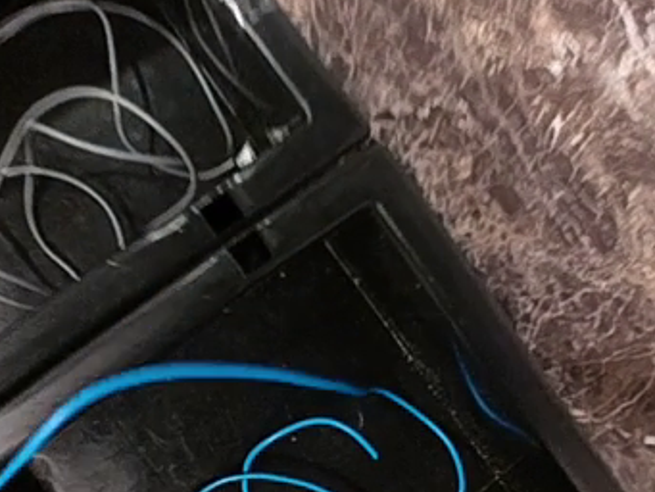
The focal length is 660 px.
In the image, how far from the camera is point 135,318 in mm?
123

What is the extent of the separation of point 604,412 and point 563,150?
0.309 ft

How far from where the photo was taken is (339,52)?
213mm

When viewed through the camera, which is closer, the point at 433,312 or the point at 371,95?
the point at 433,312

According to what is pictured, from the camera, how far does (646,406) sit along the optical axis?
0.713 ft

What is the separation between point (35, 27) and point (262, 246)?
13.2 cm

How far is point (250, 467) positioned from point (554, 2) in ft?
0.638

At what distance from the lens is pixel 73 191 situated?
19.8 cm

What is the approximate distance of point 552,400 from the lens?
5.16 inches

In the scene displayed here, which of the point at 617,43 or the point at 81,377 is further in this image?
the point at 617,43

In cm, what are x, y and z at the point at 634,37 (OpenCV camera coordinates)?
(11.9, -8.0, 22.7)

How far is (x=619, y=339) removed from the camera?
0.218m

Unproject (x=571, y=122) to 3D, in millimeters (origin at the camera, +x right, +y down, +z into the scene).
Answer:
(87, -44, 221)

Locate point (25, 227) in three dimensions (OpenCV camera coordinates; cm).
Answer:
(-9.6, -0.5, 19.6)

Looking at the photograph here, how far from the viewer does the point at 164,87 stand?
0.204 meters

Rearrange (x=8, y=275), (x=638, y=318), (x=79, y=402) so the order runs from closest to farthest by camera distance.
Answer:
(x=79, y=402), (x=8, y=275), (x=638, y=318)

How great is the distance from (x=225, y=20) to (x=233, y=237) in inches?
1.90

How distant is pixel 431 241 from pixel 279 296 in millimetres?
81

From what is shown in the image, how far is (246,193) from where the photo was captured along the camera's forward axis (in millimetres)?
128

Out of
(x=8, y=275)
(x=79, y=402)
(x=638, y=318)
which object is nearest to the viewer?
(x=79, y=402)

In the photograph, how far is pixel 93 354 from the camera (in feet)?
0.398

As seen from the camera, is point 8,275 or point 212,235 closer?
point 212,235
